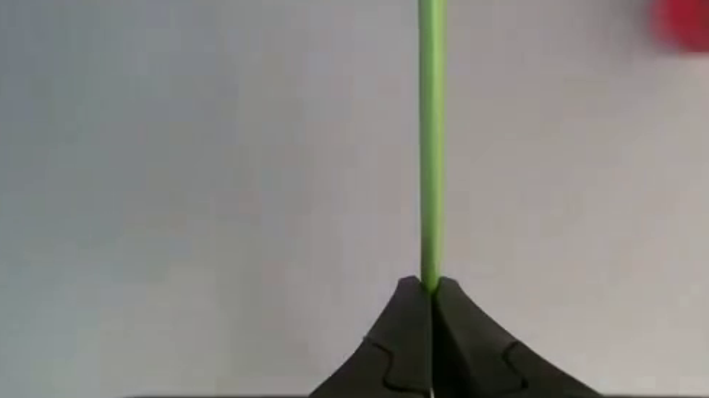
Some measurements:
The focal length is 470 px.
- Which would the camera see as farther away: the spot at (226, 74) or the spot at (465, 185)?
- The spot at (465, 185).
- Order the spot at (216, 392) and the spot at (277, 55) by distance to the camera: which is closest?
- The spot at (277, 55).
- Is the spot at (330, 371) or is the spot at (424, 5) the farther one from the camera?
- The spot at (330, 371).
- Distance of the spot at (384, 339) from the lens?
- Approx. 7 centimeters.
